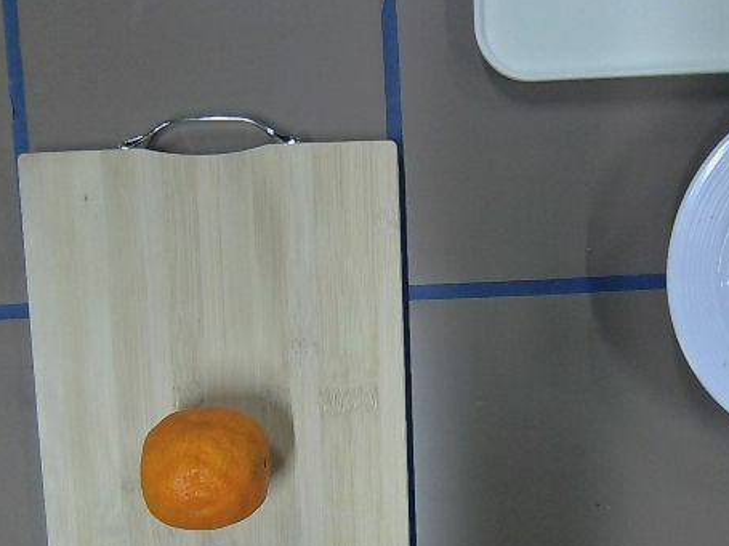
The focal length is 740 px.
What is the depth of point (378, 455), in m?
0.485
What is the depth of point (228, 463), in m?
0.428
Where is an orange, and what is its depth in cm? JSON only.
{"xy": [207, 465], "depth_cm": 42.5}
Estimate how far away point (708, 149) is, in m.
0.465
